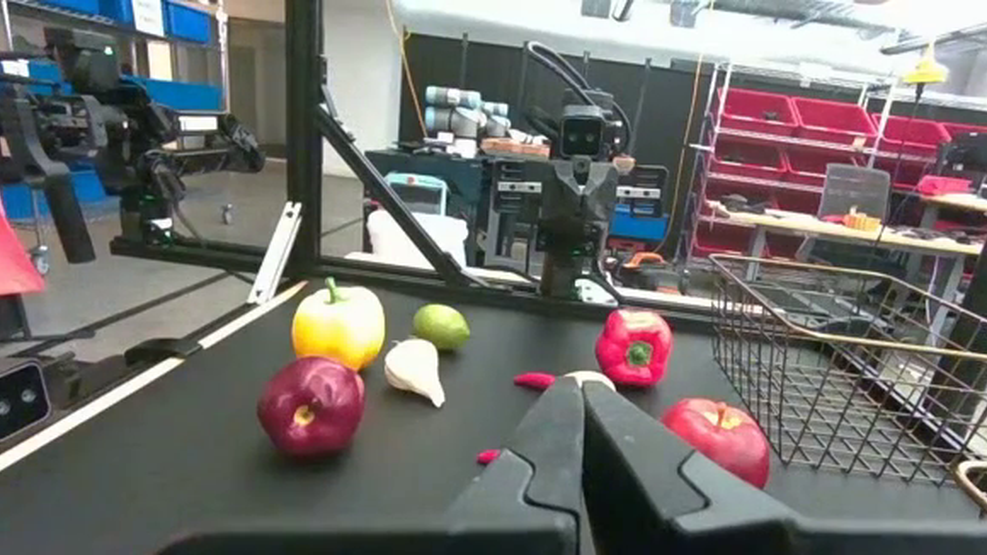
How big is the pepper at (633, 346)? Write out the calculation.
Actual size ≈ 7.5 cm
Opposite edges: (630, 385), (636, 310)
Size in pixels = √((636 - 630)² + (385 - 310)²) = 75 px
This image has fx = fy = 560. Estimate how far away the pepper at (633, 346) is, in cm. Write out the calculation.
Depth = focal length × actual size / size in pixels = 560 × 7.5 / 75 = 56.0 cm
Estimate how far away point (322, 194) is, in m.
0.768
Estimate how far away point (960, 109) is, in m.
4.151
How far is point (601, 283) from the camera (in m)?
0.788
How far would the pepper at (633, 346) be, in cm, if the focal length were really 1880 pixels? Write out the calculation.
Depth = focal length × actual size / size in pixels = 1880 × 7.5 / 75 = 188.0 cm
